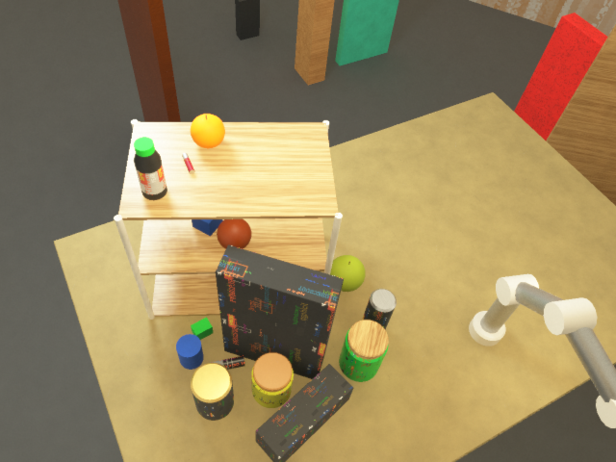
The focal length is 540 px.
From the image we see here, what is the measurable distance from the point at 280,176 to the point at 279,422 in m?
0.44

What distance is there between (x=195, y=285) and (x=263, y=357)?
0.898 ft

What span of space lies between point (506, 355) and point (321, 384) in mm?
422

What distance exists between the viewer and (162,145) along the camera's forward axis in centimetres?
96.2

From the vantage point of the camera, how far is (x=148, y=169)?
82.8cm

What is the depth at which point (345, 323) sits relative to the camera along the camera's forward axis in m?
1.17

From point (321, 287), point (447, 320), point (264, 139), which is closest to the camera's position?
point (321, 287)

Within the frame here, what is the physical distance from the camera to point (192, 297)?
116.5 cm

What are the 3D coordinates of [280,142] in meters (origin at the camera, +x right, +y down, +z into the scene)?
(-0.051, -0.163, 0.989)

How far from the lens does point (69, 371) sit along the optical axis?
198.3 centimetres

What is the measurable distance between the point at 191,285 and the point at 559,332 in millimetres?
736

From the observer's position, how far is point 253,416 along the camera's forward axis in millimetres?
1032

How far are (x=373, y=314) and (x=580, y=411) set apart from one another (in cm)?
143.6

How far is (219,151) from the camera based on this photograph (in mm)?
964

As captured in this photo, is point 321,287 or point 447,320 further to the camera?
point 447,320

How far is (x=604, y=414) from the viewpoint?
896mm

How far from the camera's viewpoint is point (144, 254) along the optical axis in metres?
1.02

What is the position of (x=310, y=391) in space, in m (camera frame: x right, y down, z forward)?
(0.004, 0.299, 1.000)

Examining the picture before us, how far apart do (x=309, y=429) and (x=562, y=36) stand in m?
1.75

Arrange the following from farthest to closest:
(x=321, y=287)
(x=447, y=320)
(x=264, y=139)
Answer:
(x=447, y=320), (x=264, y=139), (x=321, y=287)

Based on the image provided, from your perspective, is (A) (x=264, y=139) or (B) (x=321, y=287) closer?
(B) (x=321, y=287)

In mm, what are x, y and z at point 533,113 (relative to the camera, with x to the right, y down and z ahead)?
(929, -486, 2228)

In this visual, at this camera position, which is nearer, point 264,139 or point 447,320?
point 264,139
